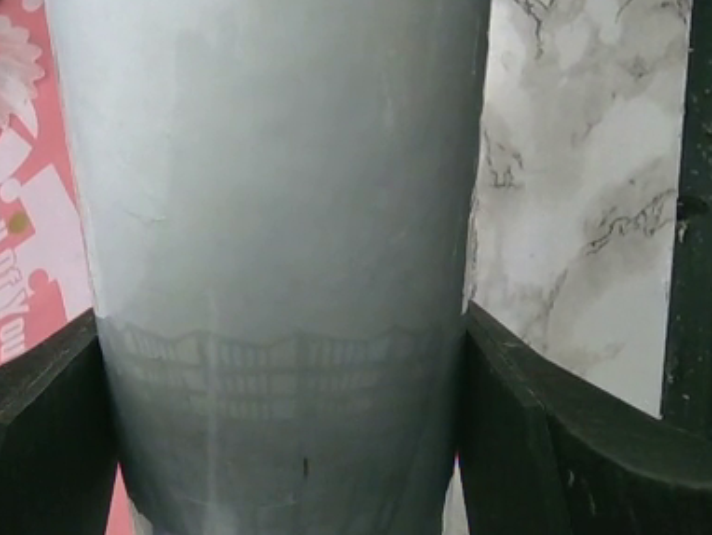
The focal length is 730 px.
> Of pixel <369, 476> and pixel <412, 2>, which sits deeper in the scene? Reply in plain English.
Pixel <369, 476>.
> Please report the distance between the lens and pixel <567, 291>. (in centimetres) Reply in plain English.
Pixel <567, 291> sits about 30.1 cm away.
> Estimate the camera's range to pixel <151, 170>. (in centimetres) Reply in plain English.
That's 8.8 cm.
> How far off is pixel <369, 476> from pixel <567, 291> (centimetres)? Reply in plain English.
~21.1 cm
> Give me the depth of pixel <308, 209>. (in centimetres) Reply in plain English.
Roughly 8.9 cm from the viewpoint.
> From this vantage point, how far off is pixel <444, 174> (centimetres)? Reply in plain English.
I'd estimate 9.7 cm.
